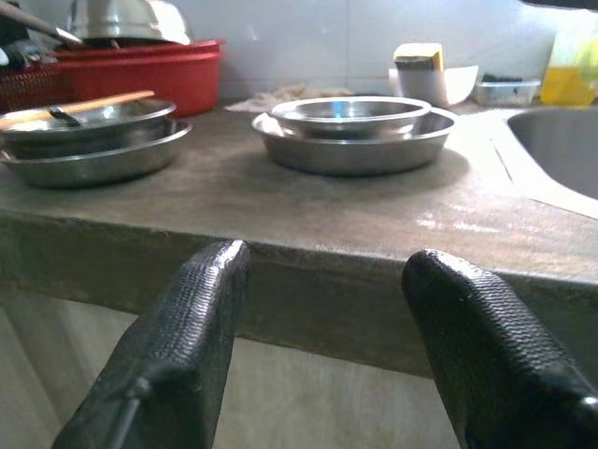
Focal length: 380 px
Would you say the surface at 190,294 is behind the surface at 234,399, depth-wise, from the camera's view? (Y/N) N.
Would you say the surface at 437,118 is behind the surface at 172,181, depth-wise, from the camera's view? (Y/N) Y.
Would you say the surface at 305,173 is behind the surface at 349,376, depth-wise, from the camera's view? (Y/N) Y.
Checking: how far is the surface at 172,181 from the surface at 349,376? 21.1 centimetres.
